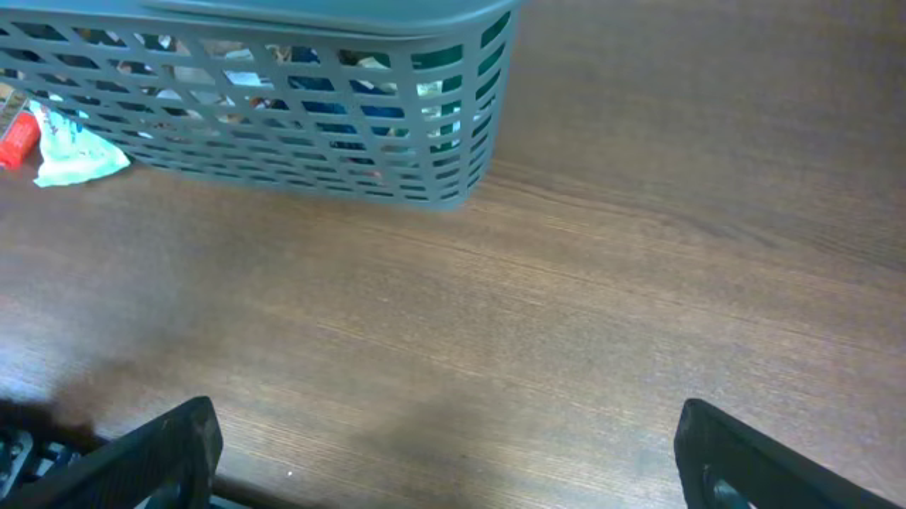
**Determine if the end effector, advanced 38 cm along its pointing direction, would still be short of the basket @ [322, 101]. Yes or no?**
no

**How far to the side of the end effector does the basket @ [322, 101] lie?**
Lining my fingers up with the basket @ [322, 101] takes a sideways move of 7.5 cm to the left.

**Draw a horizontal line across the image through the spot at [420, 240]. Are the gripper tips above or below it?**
In the image, the gripper tips are below the spot at [420, 240].

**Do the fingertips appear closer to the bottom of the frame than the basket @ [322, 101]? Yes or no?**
Yes.

